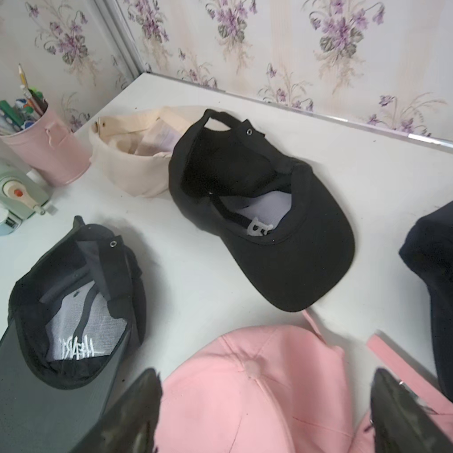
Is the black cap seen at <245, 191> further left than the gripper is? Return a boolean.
True
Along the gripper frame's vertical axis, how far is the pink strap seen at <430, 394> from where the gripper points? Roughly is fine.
Down by 18 centimeters.
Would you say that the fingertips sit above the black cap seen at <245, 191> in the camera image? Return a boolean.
False.
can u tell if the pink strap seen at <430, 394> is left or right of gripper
Right.
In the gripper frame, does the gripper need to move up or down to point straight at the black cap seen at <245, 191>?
Down.
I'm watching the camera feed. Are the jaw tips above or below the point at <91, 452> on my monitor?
Above.
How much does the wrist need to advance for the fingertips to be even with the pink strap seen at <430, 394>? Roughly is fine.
12 centimeters.
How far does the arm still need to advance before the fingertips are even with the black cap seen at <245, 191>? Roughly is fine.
35 centimeters.
